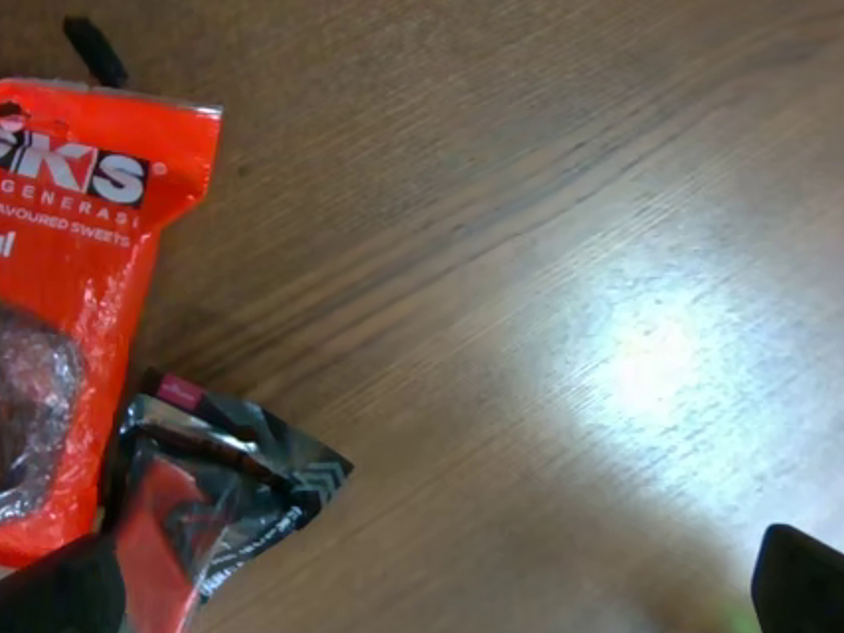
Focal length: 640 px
the black-and-red packet at column 214, row 483 lateral offset (inches): left by 3
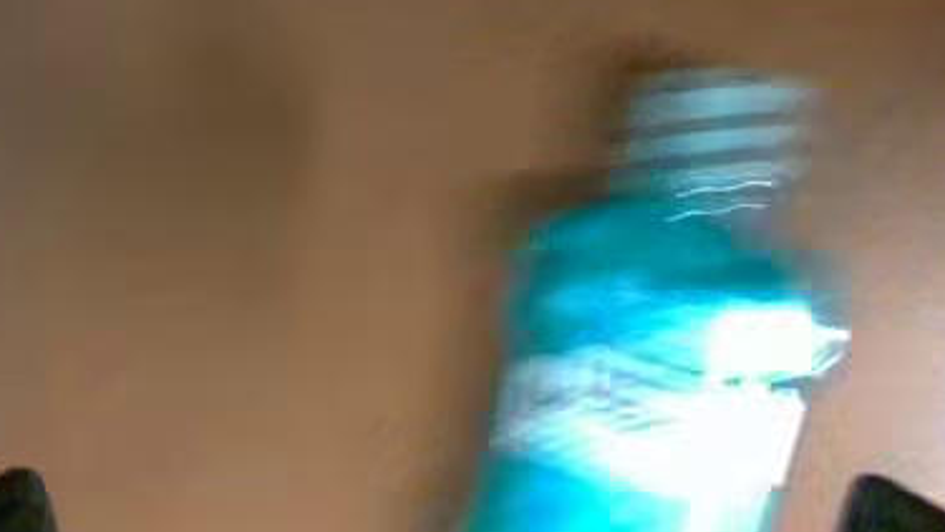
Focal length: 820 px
the bottle at column 651, row 397 lateral offset (inches): right by 2
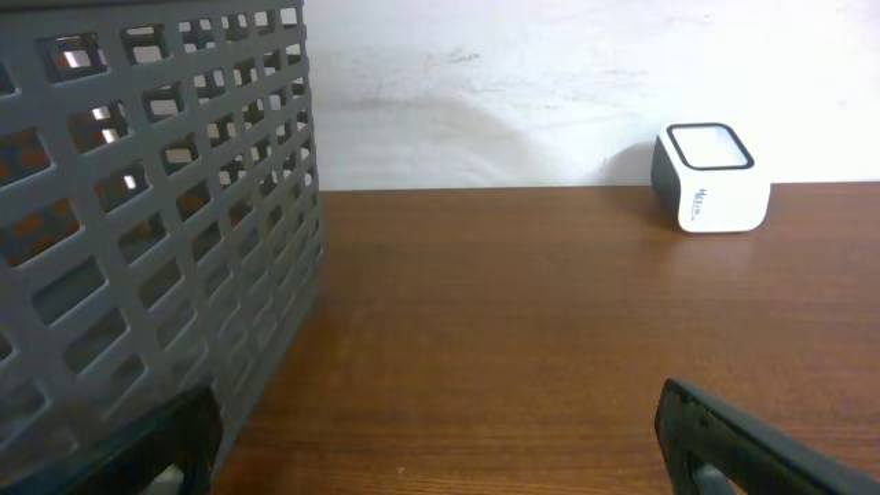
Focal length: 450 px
the basket at column 151, row 235 lateral offset (inches): left by 5
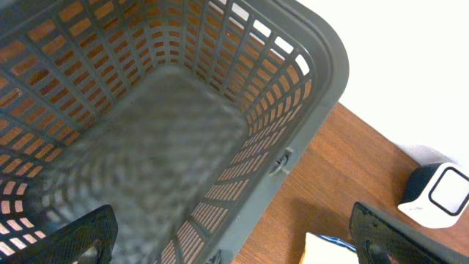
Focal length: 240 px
the grey basket at column 308, row 110 lateral offset (inches): right by 3
